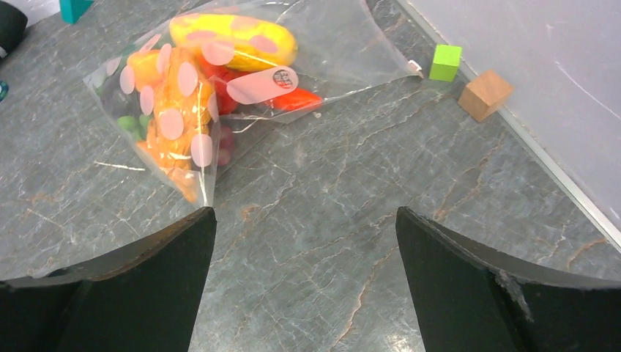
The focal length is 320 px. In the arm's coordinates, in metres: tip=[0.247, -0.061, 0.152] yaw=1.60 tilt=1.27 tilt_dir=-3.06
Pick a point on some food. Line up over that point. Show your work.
Food: pixel (192, 86)
Going straight down, the gripper lands at: (334, 255)
Gap right in the image ≈ -0.100 m
Gap up in the image ≈ 0.118 m
Image right, in the arm's axes = (cos(yaw), sin(yaw)) = (cos(1.60), sin(1.60)) = (-0.029, 1.000)
Image up, in the arm's axes = (-sin(yaw), cos(yaw)) = (-1.000, -0.029)
Move = gap right × image right + gap up × image up = -0.100 × (-0.029, 1.000) + 0.118 × (-1.000, -0.029) = (-0.115, -0.103) m
New position = tip + move = (0.247, -0.061) + (-0.115, -0.103) = (0.132, -0.164) m
Length of the move = √((-0.115)² + (-0.103)²) = 0.154 m
Lined up before moving (within 0.02 m)? 0.154 ≥ 0.02, so no
